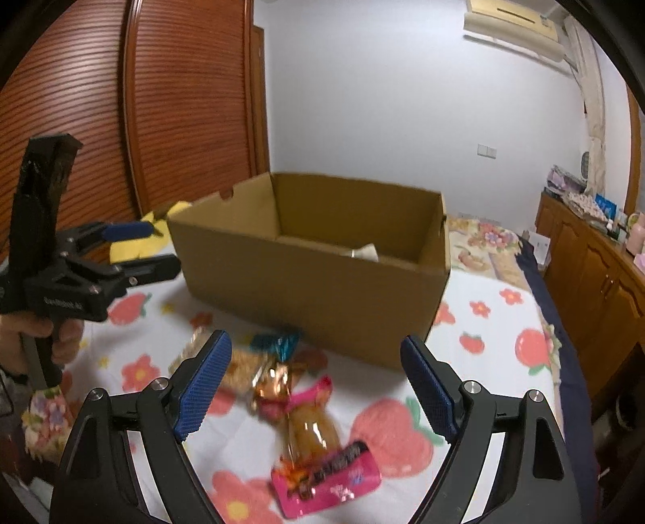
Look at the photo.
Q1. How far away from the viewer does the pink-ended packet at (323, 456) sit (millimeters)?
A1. 133 mm.

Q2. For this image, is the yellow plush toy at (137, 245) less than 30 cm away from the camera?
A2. No.

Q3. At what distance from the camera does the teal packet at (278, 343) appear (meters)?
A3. 0.235 m.

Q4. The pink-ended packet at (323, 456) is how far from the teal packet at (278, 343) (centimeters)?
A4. 12.2 cm.

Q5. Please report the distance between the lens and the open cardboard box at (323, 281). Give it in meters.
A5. 0.197 m.

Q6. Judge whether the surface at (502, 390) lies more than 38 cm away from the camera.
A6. No.

